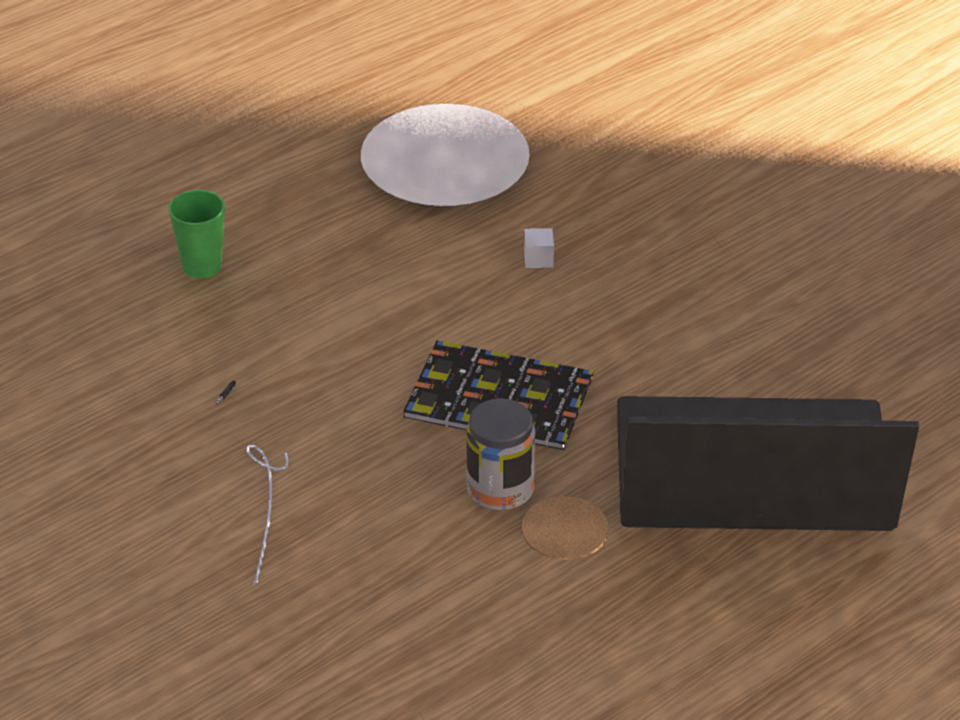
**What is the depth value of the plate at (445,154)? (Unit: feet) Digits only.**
11.5

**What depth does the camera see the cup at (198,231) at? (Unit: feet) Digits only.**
10.6

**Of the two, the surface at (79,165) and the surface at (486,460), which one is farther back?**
surface at (79,165)

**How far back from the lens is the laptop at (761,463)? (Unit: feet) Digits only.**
9.4

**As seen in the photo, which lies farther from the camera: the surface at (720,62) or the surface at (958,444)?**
surface at (720,62)

